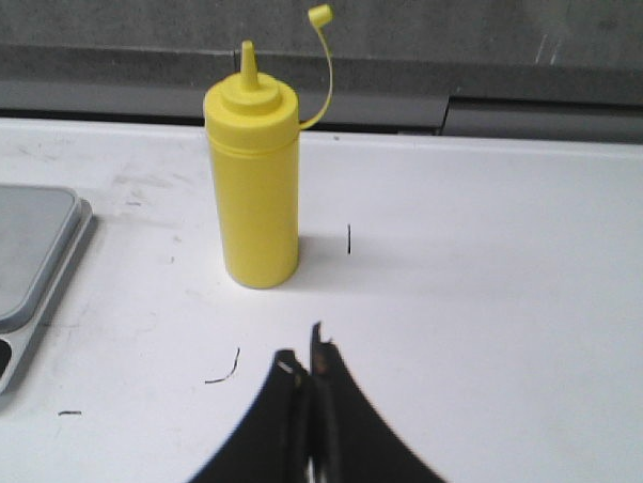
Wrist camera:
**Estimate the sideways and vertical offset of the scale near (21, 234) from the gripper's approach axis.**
0.227 meters left / 0.072 meters down

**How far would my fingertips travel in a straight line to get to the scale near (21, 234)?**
approximately 0.385 meters

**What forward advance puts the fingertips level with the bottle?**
approximately 0.226 meters

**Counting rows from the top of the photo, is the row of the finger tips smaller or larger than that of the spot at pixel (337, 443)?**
smaller

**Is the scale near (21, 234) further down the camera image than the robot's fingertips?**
no

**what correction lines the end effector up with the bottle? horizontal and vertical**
0.032 meters left / 0.027 meters up

